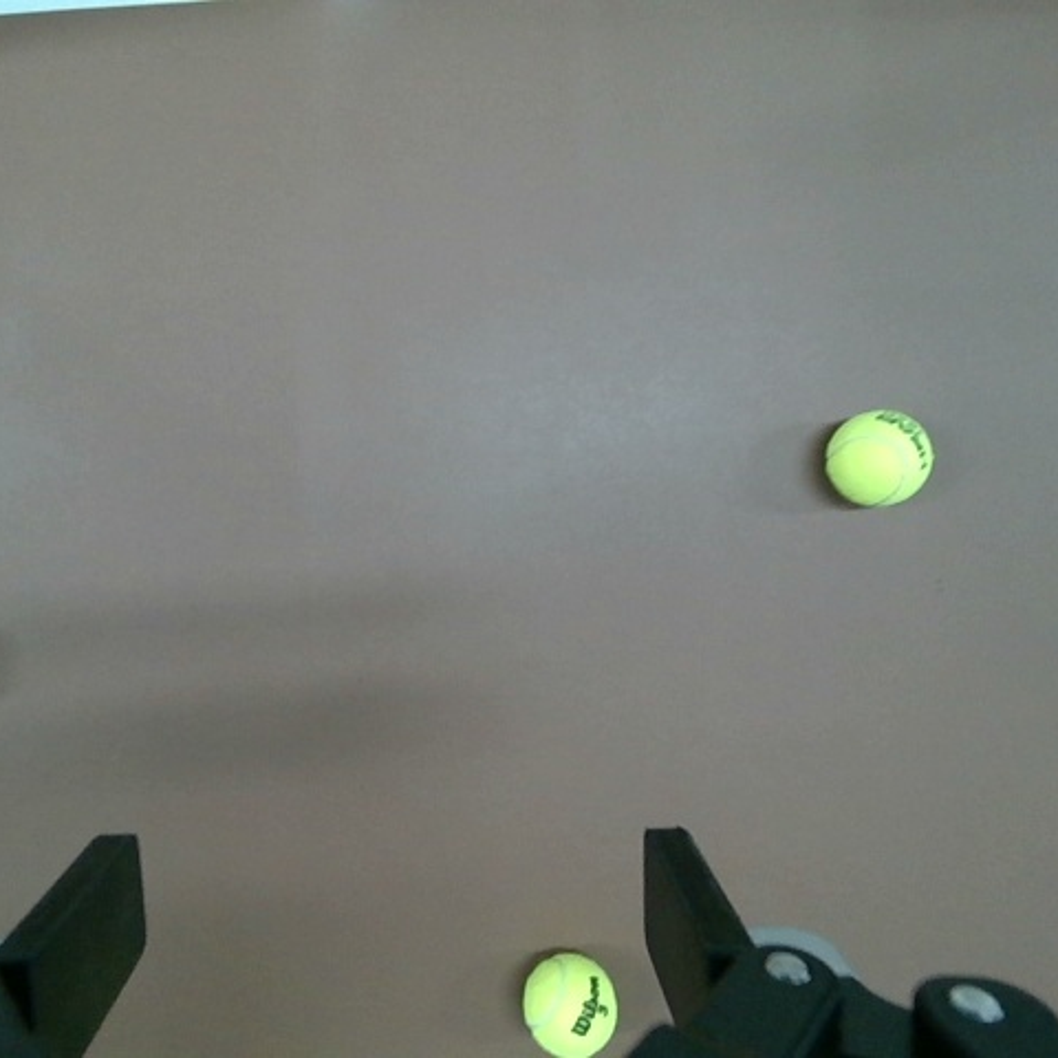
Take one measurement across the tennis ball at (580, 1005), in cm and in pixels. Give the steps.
Real span ~ 6.6 cm
Edges: (523, 1005), (616, 1005)
Apparent span = 616 - 523 = 93 px
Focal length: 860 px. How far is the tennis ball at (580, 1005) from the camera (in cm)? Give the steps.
Distance = focal length * real span / apparent span = 860 * 6.6 / 93 = 61.0 cm
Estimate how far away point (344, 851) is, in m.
0.647
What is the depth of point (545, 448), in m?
0.623
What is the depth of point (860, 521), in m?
0.622
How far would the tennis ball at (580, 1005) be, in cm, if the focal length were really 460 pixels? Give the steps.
Distance = focal length * real span / apparent span = 460 * 6.6 / 93 = 32.6 cm
